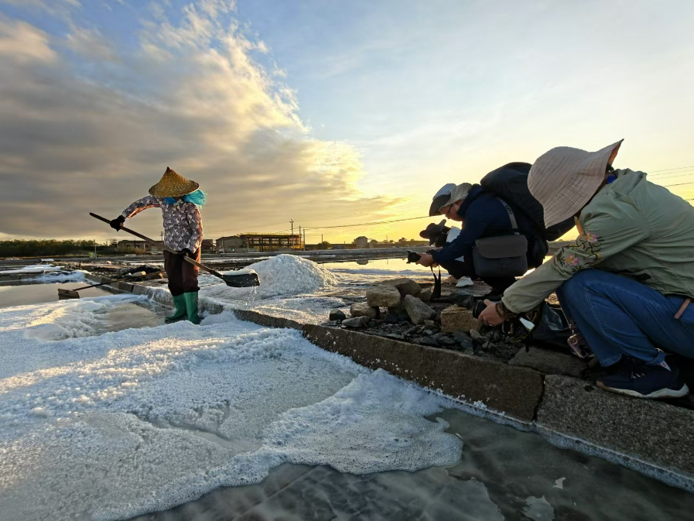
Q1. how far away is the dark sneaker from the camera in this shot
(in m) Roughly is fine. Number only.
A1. 1.1

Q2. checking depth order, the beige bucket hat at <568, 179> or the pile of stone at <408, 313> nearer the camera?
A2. beige bucket hat

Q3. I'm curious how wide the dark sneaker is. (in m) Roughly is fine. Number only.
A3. 0.1

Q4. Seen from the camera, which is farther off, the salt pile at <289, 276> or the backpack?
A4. salt pile

